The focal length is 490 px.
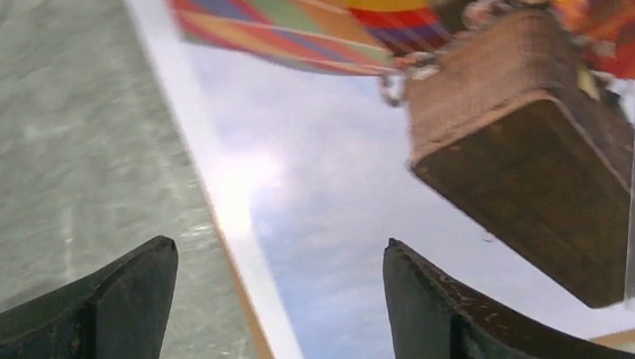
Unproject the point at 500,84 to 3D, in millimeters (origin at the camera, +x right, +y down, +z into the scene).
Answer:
(87, -45, 236)

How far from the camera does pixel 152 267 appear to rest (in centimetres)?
12.3

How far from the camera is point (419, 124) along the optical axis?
243 mm

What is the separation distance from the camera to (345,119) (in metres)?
0.240

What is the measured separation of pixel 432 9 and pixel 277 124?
8.8 cm

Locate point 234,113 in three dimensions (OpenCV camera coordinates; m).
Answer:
(-0.040, -0.032, 0.236)

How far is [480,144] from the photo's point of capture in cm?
24.9

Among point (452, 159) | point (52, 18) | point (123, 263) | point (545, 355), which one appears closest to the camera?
point (545, 355)

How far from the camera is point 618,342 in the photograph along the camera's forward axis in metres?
0.313

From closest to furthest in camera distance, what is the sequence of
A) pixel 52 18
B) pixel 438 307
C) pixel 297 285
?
pixel 438 307, pixel 52 18, pixel 297 285

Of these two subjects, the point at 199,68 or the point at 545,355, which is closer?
the point at 545,355

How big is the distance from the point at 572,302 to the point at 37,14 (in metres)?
0.327

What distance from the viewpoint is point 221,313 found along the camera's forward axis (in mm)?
293

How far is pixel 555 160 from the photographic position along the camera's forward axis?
256mm

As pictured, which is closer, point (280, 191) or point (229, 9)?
point (229, 9)

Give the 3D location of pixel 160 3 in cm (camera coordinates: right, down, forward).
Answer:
(-6.9, -7.7, 21.3)

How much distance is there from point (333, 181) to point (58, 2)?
153 mm

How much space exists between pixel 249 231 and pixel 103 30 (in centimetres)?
12.3

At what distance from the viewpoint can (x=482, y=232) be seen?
0.895 feet

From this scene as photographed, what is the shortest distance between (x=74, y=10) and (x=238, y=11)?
0.074 meters

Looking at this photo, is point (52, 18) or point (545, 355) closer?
point (545, 355)

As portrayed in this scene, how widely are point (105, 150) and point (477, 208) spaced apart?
197 mm

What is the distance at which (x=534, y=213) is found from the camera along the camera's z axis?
0.882 feet
